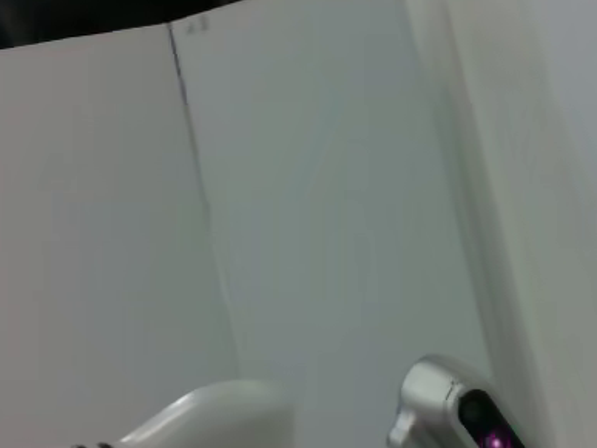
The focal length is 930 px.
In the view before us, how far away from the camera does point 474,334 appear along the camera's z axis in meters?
1.31

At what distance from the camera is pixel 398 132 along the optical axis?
1385mm

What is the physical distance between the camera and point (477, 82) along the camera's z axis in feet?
3.83

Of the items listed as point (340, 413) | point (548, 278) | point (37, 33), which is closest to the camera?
point (548, 278)

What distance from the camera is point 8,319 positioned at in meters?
1.44

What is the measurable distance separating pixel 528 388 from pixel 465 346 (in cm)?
13.9

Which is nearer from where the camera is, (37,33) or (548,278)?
(548,278)

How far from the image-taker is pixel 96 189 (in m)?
1.47

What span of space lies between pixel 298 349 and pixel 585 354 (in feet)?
1.68

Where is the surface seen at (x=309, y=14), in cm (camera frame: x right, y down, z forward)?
(1.8, -32.1, 146.7)

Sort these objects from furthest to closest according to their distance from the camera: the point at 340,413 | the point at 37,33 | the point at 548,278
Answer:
the point at 37,33
the point at 340,413
the point at 548,278

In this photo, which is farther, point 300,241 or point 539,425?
point 300,241

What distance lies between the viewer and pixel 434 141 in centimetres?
136.9

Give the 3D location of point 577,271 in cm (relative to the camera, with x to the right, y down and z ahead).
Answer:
(28.7, 4.8, 94.2)

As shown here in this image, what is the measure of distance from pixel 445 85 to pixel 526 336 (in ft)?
1.25

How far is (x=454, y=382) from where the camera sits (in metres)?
0.36

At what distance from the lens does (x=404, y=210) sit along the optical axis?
1361 millimetres

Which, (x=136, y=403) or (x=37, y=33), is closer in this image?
(x=136, y=403)

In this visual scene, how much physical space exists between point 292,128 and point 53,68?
0.40 meters

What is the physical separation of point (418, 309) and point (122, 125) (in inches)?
21.54

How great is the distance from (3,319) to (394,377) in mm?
594

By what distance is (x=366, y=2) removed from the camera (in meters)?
1.45

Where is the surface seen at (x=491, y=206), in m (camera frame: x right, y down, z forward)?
(0.252, -0.024, 1.211)
